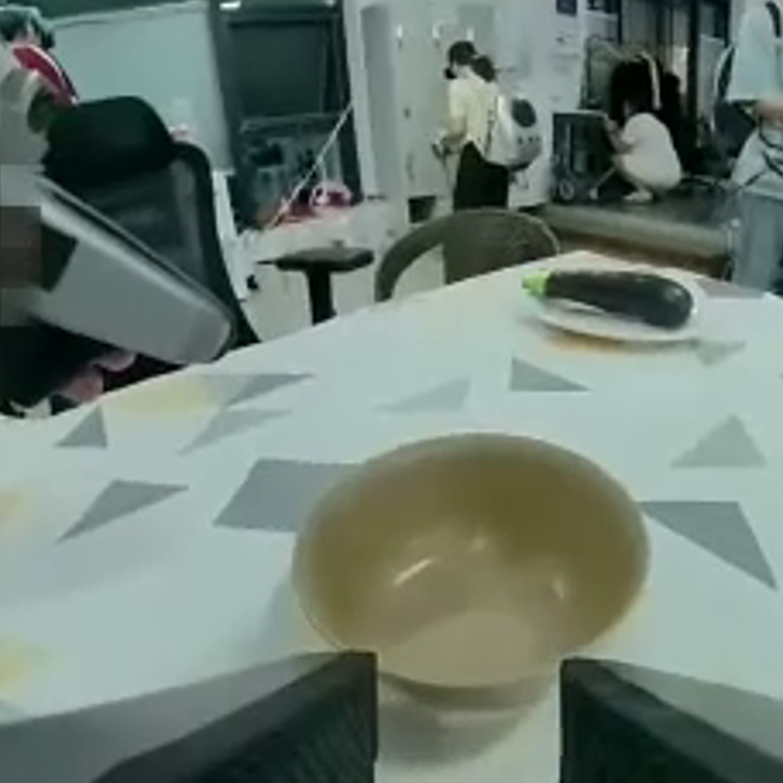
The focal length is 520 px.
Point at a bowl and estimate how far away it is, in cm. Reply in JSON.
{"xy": [482, 558], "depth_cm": 21.2}
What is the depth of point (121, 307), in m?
0.152
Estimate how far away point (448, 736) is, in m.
0.149
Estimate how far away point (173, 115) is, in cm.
296.1
